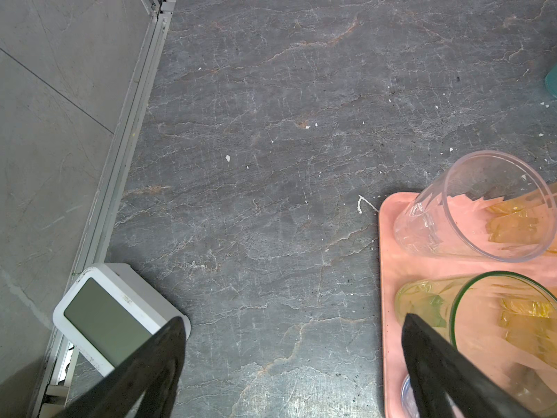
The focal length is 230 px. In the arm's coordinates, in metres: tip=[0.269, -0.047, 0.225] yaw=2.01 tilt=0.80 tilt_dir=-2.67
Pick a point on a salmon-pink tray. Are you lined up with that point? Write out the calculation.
Salmon-pink tray: pixel (556, 272)
Going straight down, the gripper lands at: (299, 300)
Offset right in the image ≈ 0.325 m
Offset up in the image ≈ 0.028 m
Image right, in the arm's axes = (cos(yaw), sin(yaw)) = (cos(2.01), sin(2.01)) = (-0.425, 0.905)
Image up, in the arm's axes = (-sin(yaw), cos(yaw)) = (-0.905, -0.425)
Move = offset right × image right + offset up × image up = 0.325 × (-0.425, 0.905) + 0.028 × (-0.905, -0.425) = (-0.163, 0.282) m
Target = tip + move = (0.269, -0.047) + (-0.163, 0.282) = (0.106, 0.235) m
Distance to move = √((-0.163)² + 0.282²) = 0.326 m
Lined up (within 0.02 m)? 0.326 ≥ 0.02, so no
